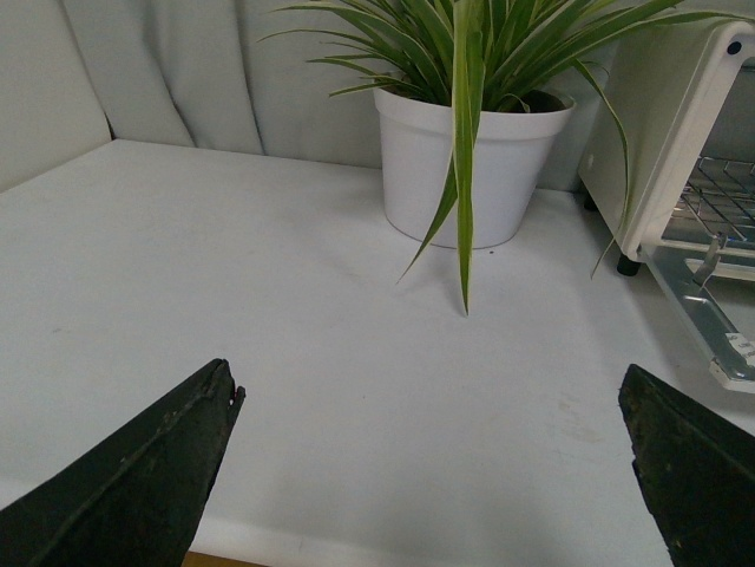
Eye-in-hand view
The oven near 673,130: how far in front of the fingers, along the direction the hand points, in cm?
=> 28.0 centimetres
Should you shift left or right to be lined up with the oven near 673,130?
=> right
